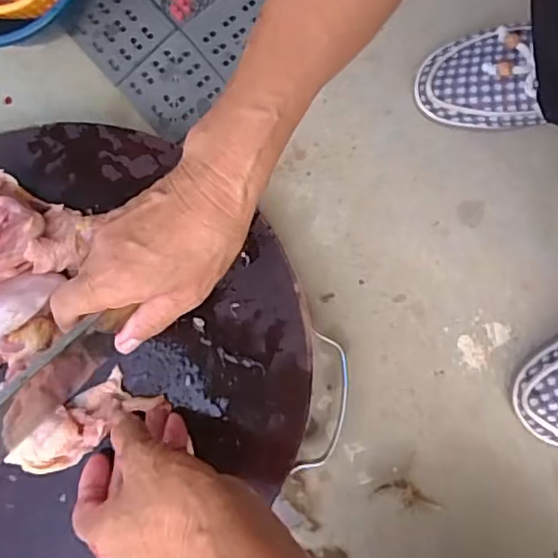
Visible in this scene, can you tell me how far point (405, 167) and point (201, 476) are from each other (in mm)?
305

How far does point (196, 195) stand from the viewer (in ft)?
1.075

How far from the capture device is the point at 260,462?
462 mm

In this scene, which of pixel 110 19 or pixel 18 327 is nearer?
pixel 18 327

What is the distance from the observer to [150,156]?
469mm

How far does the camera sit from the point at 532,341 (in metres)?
0.510

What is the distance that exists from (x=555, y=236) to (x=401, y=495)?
0.827ft

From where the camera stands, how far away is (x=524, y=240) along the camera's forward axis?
1.698ft

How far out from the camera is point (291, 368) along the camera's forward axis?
18.00 inches

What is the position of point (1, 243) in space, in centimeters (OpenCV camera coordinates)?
(-19.4, -2.6, 41.7)

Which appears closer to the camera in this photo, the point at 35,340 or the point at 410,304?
the point at 35,340

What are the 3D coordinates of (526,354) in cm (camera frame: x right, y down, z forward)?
(20.5, 6.1, 50.8)

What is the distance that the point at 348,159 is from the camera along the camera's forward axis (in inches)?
20.18

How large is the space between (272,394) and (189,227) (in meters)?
0.178

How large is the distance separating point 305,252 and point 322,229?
2.5 cm

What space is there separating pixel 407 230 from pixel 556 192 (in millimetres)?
136

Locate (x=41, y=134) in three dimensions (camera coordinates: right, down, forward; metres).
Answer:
(-0.192, -0.117, 0.470)

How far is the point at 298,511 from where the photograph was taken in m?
0.496

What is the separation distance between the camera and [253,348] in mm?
457

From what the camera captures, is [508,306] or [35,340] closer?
[35,340]

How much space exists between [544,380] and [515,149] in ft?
0.638
